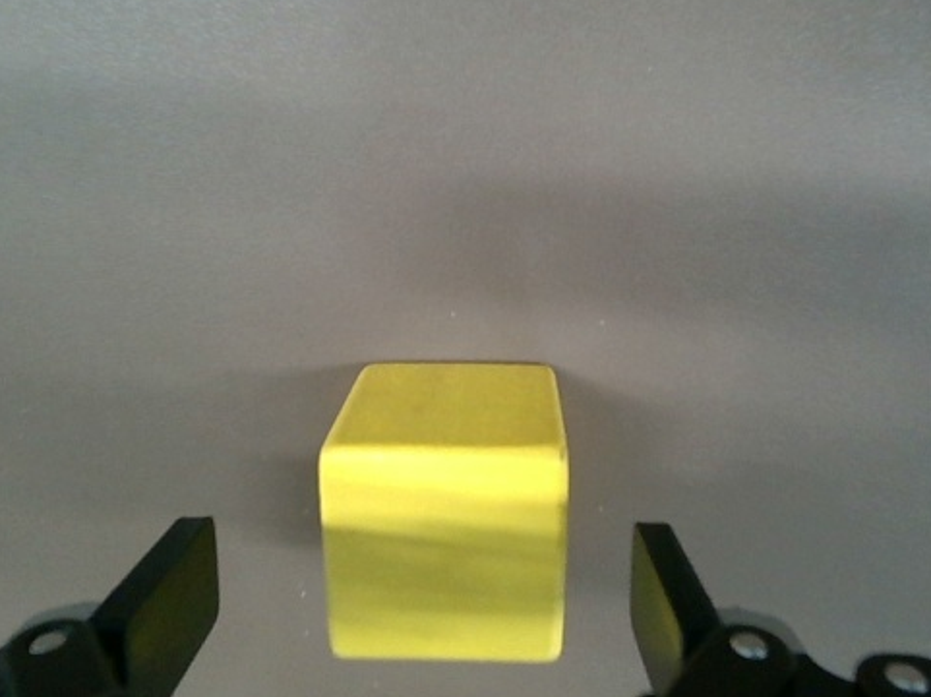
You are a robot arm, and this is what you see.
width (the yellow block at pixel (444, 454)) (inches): 1.9
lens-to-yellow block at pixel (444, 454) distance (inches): 5.8
